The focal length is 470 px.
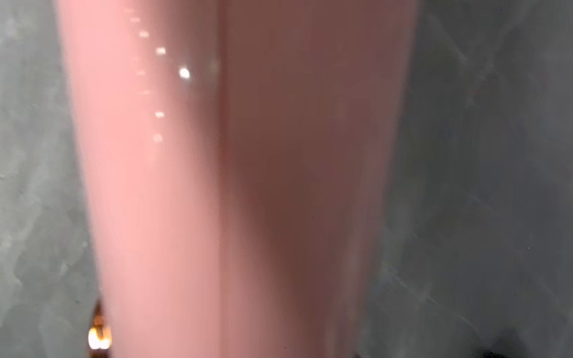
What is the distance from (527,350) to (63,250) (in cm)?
25.3

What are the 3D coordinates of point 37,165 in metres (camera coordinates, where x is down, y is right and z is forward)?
(-0.005, -0.106, 0.187)

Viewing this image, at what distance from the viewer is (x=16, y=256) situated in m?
0.195

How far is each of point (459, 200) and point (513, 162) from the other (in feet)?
0.112

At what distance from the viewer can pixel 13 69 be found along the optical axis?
0.565 feet

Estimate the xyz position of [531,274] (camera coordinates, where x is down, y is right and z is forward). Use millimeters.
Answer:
(43, 127, 289)

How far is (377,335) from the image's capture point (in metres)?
0.267

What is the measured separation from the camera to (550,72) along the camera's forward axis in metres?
0.258

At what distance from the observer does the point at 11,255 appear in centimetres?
19.4

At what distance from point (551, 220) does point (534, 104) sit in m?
0.061

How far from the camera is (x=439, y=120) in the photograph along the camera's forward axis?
0.245m

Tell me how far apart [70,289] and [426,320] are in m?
0.180

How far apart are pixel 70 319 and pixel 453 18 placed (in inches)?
8.71

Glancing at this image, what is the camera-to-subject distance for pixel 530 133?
0.868 ft

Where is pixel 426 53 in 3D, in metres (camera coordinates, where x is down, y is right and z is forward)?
(-0.058, 0.066, 0.232)

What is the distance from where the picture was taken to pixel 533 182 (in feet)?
0.897

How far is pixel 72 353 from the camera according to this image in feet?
0.709
